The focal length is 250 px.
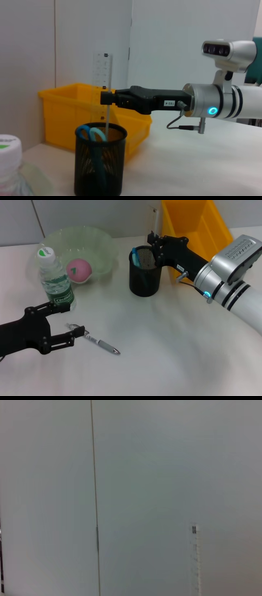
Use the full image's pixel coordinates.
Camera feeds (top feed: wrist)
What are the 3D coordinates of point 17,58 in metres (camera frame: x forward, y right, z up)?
(0.466, -0.204, 0.076)

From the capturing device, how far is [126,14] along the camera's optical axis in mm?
832

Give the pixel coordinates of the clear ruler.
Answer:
(103, 69)

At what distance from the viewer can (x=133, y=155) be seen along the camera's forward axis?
53.6 cm

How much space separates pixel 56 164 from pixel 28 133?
104mm

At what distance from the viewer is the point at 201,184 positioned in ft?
1.482

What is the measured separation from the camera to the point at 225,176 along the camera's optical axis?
0.484 meters

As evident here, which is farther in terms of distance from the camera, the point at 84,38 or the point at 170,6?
the point at 170,6

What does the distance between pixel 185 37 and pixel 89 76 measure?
1.139 ft

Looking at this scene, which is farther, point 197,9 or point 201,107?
point 197,9

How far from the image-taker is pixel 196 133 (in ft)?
2.239

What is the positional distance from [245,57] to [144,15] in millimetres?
559

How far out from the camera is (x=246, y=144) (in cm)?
63.6

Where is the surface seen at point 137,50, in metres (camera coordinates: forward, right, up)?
(0.892, 0.033, 0.174)

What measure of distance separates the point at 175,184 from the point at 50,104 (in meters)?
0.294

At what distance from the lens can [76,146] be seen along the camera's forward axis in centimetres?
38.3

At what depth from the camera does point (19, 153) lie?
6.99 inches

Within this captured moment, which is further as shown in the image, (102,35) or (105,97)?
(102,35)
